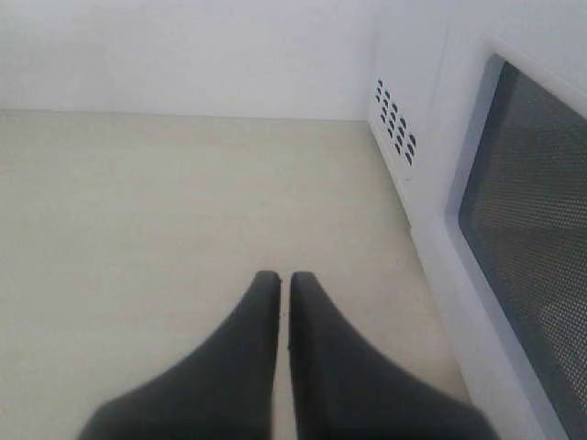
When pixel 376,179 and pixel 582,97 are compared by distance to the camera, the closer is pixel 582,97.
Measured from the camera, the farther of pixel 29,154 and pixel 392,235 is pixel 29,154.
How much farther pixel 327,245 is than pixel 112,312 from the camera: 3.0 inches.
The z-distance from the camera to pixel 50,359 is 12.3 inches.
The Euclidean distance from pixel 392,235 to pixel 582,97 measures 10.0 inches.
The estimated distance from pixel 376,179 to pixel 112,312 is 12.5 inches.
